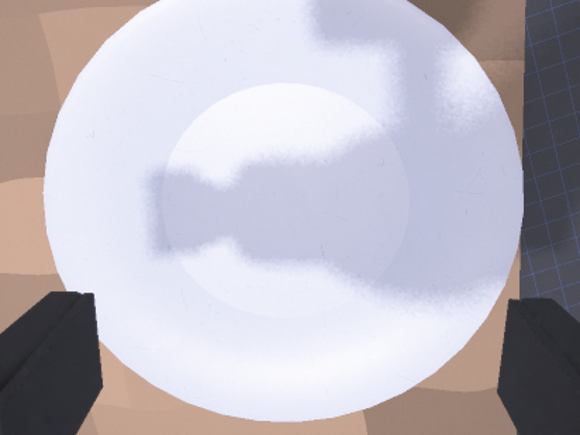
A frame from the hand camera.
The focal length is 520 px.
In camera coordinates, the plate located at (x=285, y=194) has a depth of 6.7 inches.
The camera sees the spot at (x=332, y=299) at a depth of 7.2 inches.
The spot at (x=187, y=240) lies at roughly 6.9 inches from the camera.
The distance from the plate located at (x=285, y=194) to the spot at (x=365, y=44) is 2.1 inches.
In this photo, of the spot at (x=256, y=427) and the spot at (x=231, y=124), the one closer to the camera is the spot at (x=231, y=124).
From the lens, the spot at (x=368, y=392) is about 7.1 inches away.
